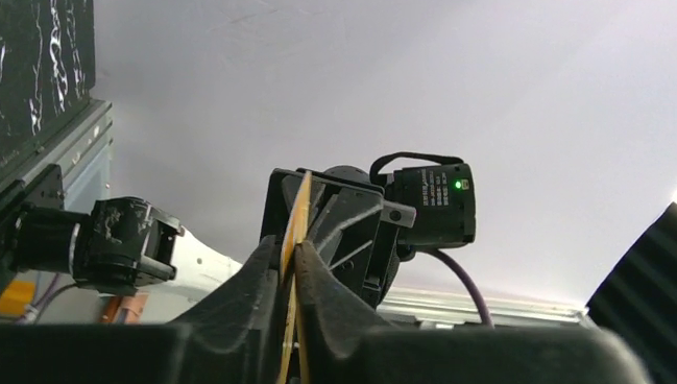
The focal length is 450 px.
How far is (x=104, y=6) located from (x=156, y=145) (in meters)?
0.208

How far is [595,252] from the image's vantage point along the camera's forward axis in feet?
2.831

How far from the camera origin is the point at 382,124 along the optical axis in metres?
0.698

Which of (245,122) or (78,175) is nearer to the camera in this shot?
(78,175)

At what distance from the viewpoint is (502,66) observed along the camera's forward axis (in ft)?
2.193

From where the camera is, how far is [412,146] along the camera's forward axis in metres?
0.723

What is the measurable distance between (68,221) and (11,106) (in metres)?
0.115

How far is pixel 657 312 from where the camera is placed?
2431 mm

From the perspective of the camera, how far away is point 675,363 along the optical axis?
2311mm

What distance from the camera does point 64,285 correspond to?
0.544 m

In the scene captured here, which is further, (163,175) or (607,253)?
(607,253)

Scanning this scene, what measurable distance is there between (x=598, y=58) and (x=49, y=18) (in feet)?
2.310

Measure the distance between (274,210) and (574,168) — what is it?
66.9cm

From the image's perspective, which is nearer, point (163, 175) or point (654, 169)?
point (163, 175)

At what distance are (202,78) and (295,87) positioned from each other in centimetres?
13.4

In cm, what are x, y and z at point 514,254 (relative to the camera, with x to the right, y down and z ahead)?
(31.7, 11.3, 85.0)

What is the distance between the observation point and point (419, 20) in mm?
627

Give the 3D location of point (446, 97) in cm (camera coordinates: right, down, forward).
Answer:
(15.8, -14.0, 68.6)

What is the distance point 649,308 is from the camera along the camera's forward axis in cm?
247.3

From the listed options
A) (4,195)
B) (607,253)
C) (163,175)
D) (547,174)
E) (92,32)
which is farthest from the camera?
(607,253)

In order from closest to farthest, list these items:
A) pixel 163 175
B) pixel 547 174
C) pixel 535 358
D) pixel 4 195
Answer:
pixel 535 358
pixel 4 195
pixel 163 175
pixel 547 174

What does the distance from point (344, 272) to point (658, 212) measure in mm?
804

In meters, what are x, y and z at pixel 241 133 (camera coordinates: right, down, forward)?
(-0.150, -0.091, 0.684)
